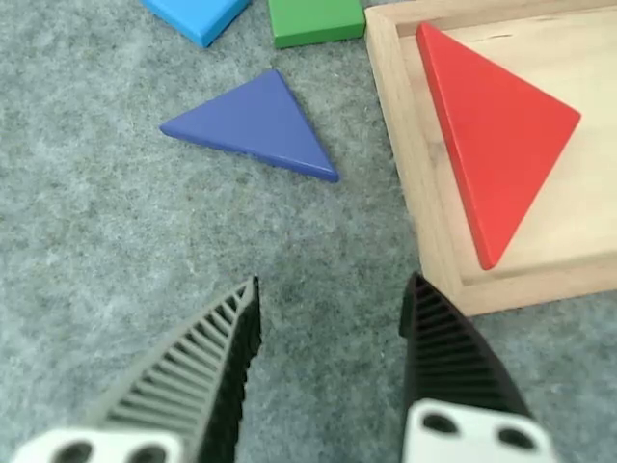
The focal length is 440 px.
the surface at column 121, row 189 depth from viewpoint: 127 millimetres
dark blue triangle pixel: column 255, row 126
